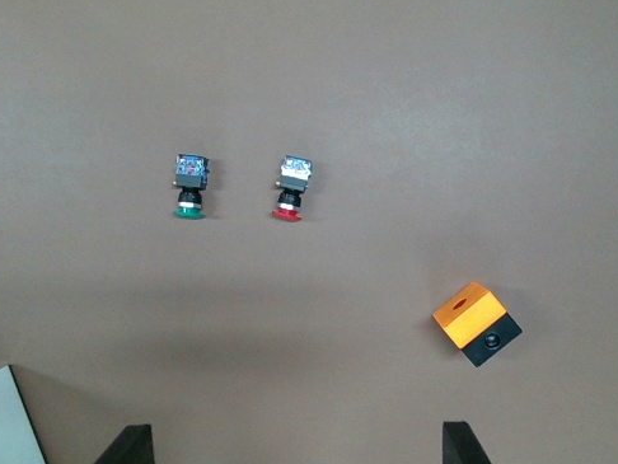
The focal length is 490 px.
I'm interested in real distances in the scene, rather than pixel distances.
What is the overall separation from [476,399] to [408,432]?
0.103 m

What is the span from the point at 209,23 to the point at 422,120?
0.298 m

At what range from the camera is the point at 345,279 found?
65.4cm

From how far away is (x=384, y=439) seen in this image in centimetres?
66.7

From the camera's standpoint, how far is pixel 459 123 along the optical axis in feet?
2.058

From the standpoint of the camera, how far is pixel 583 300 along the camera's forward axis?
63.3cm

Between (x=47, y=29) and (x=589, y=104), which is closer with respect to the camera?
(x=589, y=104)

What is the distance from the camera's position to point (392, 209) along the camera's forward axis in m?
0.642

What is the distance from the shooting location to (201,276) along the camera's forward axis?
667 millimetres

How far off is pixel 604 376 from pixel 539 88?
15.56 inches

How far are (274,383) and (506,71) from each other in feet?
1.676

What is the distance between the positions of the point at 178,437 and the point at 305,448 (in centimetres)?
18.0

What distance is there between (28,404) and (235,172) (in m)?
0.443

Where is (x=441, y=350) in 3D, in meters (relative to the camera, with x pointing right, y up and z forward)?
(0.180, -0.160, 0.652)

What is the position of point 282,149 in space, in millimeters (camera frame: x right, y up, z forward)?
(-33, 107, 647)

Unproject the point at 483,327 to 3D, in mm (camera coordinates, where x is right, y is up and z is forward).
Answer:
(208, -113, 571)

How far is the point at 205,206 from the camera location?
2.166ft

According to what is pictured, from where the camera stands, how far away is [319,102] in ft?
2.094

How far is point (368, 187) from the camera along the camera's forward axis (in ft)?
2.109
